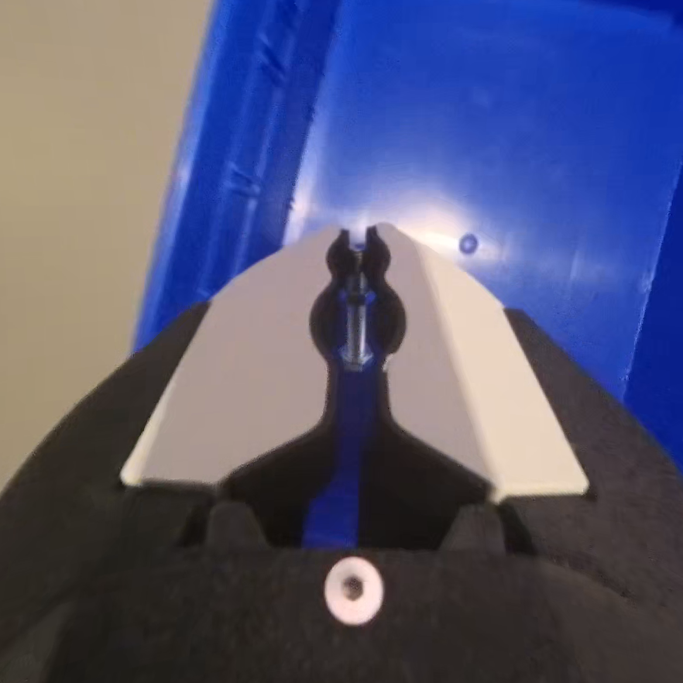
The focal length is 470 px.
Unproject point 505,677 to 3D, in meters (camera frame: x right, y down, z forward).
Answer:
(0.015, 0.030, 0.049)

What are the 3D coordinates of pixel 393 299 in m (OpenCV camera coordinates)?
(0.011, -0.010, 0.097)

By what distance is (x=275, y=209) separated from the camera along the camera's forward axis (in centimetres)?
21.4

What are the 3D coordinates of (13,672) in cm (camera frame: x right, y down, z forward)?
(-3.0, 2.9, 5.0)

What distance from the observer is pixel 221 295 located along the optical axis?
9.7 centimetres

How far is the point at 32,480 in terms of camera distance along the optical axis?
6.8 centimetres

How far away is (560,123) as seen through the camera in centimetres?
21.4

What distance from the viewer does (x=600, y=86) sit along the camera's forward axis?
209 millimetres

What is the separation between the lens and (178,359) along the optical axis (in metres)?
0.08

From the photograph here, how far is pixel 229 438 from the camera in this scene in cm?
7.3

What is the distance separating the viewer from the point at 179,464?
0.229ft

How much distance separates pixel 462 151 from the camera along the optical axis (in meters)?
0.22
